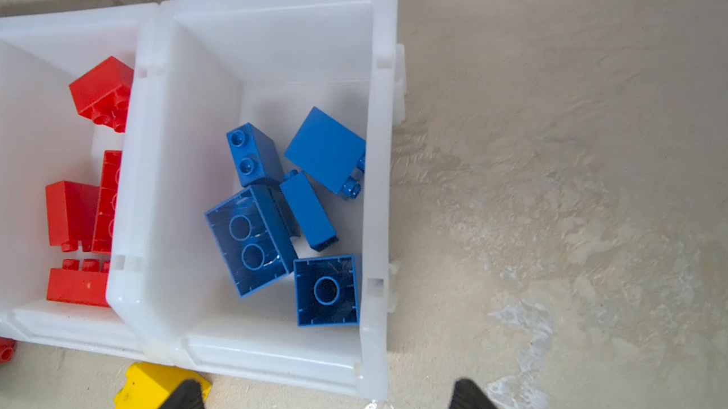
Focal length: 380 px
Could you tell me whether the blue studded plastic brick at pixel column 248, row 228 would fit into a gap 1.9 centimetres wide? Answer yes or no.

no

